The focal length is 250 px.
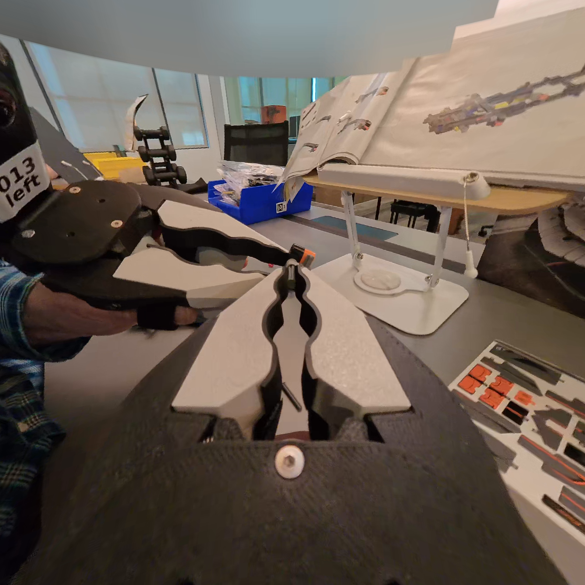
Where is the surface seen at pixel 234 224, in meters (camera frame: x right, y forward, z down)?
(-0.039, 0.165, -0.046)

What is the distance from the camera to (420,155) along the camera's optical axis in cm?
27.8

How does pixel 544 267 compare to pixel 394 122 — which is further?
pixel 544 267

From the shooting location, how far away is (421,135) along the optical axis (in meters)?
0.287

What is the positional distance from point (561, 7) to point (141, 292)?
47.7cm

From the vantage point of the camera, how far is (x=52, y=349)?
0.665ft

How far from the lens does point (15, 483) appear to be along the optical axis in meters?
0.149

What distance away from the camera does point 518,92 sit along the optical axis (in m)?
0.243

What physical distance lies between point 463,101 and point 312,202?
3.501 metres

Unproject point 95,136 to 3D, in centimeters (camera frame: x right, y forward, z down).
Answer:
(-308.7, 384.6, -245.2)

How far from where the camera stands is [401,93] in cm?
32.7

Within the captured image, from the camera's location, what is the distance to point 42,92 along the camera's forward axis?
3320 mm

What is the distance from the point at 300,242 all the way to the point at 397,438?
55.7 centimetres

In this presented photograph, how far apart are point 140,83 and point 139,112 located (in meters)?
0.412

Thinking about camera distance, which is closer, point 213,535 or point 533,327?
point 213,535

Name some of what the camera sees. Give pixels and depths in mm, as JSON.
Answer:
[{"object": "sticker sheet", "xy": [522, 411], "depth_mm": 218}, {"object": "instruction book", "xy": [474, 126], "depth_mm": 255}]

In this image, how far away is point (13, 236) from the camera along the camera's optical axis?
13.6cm

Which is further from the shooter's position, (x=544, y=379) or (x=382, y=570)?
(x=544, y=379)
